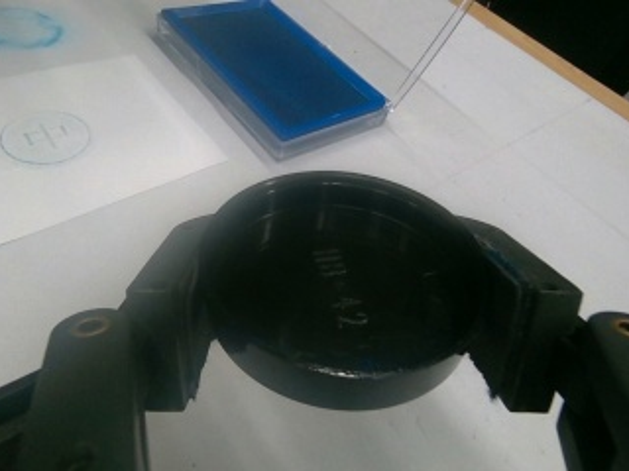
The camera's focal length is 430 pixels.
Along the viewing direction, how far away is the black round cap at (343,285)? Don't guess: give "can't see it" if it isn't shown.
8.4 centimeters
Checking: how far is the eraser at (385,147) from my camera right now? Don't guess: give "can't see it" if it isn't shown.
can't see it
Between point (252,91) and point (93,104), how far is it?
8.5 centimeters
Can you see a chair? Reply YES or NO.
NO
